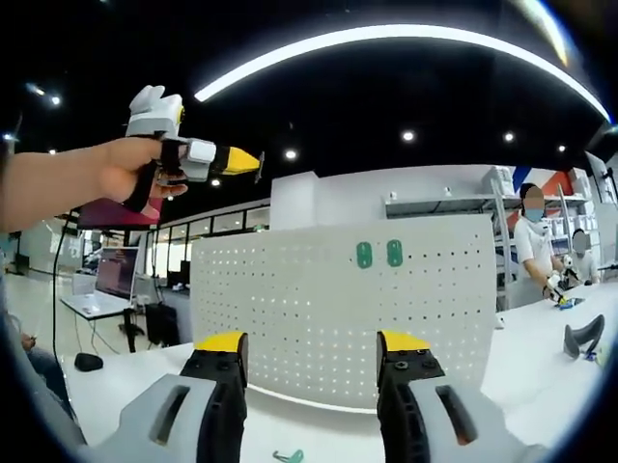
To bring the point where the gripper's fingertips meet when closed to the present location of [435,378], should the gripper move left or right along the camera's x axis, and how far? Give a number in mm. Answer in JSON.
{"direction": "right", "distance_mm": 31}

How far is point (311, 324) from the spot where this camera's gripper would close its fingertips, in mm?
248

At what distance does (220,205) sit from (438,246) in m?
4.875

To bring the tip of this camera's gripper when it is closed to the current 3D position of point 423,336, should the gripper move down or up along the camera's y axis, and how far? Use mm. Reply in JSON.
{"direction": "down", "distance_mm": 107}

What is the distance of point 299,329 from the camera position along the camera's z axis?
0.359 metres

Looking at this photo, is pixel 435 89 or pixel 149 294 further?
pixel 149 294

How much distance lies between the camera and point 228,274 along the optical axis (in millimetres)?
446

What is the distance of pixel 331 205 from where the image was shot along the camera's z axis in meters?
3.029

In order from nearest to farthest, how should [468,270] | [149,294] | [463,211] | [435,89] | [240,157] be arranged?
[240,157], [468,270], [435,89], [463,211], [149,294]

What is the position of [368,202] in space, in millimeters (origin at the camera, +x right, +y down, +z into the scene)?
(805, -526, 2833)

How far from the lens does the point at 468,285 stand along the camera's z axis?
10.25 inches

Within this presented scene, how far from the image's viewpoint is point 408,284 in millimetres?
302

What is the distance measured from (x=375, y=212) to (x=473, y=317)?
2644 millimetres

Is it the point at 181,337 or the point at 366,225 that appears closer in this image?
the point at 366,225

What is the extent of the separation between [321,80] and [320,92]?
18.8cm

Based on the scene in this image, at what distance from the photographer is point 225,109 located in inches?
87.79

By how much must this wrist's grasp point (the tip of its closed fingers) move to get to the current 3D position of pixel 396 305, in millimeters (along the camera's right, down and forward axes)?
(127, 55, 176)

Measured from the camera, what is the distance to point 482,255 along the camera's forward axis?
257mm

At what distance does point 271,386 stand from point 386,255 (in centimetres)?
36.9

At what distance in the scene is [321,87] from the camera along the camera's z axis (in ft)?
6.388

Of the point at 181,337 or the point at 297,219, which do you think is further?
the point at 297,219

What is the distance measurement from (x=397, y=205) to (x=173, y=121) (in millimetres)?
2311

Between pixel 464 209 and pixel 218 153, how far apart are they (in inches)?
115.52

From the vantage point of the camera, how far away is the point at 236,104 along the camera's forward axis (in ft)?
7.125

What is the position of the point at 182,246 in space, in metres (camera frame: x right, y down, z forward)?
(-3.569, 0.217, 4.827)

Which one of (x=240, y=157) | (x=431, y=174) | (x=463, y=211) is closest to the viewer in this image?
(x=240, y=157)

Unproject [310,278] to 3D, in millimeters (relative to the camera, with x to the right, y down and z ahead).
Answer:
(-4, 73, 369)
